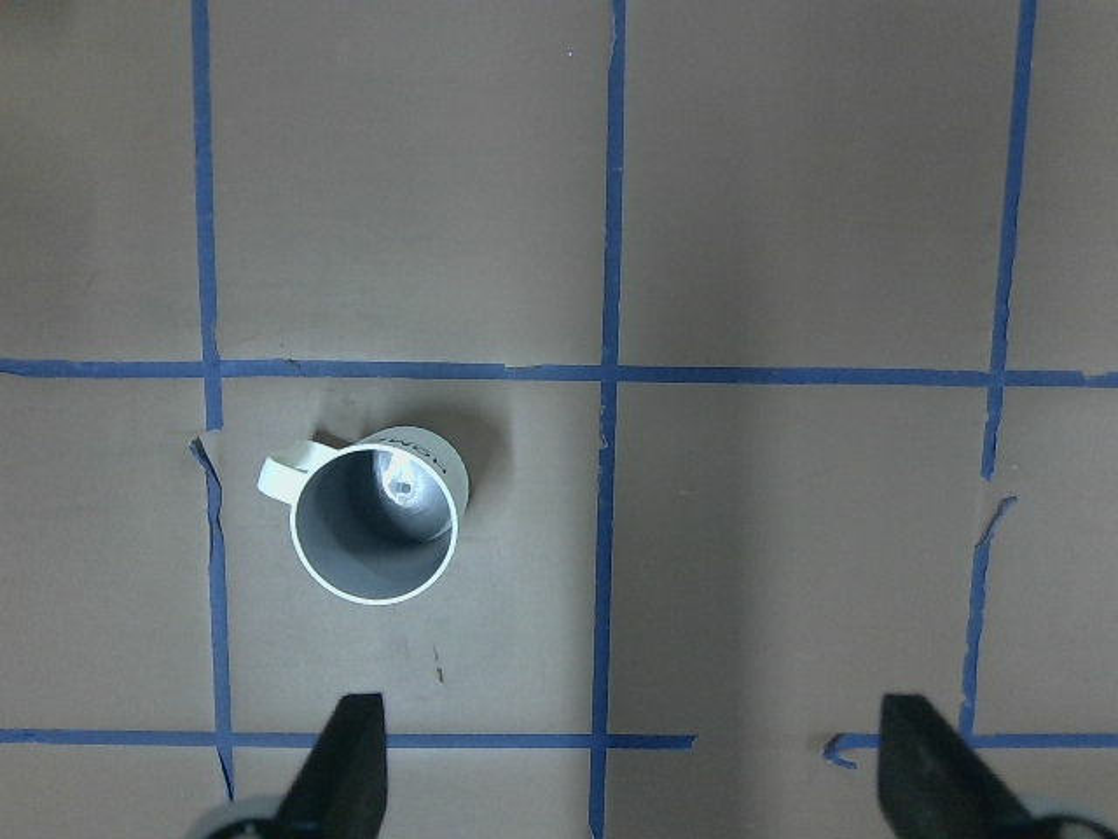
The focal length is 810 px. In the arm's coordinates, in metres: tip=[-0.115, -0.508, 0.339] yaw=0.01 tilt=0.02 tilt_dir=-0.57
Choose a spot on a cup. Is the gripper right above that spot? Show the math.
Cup: pixel (376, 521)
Going straight down, the gripper lands at: (573, 449)
Gap right in the picture ≈ -0.123 m
Gap up in the picture ≈ -0.045 m
Picture right, in the arm's axes = (cos(yaw), sin(yaw)) = (cos(0.01), sin(0.01)) = (1.000, 0.010)
Picture up, in the arm's axes = (-sin(yaw), cos(yaw)) = (-0.010, 1.000)
Move = gap right × picture right + gap up × picture up = -0.123 × (1.000, 0.010) + (-0.045) × (-0.010, 1.000) = (-0.123, -0.046) m
Target = tip + move = (-0.115, -0.508) + (-0.123, -0.046) = (-0.238, -0.554) m
Distance to move = √((-0.123)² + (-0.046)²) = 0.131 m
Lined up (within 0.02 m)? 0.131 ≥ 0.02, so no
